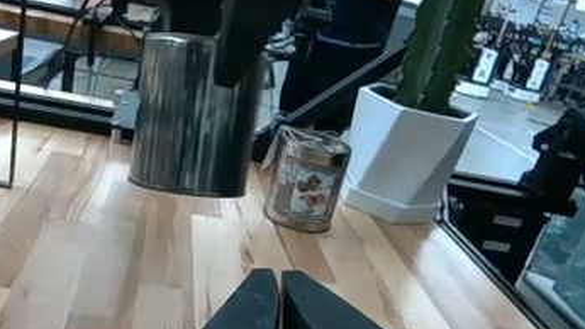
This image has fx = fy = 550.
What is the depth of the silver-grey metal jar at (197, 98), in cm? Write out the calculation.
Physical size ≈ 9.2 cm
Edges: (182, 192), (208, 38)
Size in the image = √((208 - 182)² + (192 - 38)²) = 156 px
Distance = focal length × physical size / size in the image = 550 × 9.2 / 156 = 32.4 cm
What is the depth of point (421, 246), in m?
0.62
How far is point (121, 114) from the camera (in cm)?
75.7
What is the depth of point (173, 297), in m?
0.43
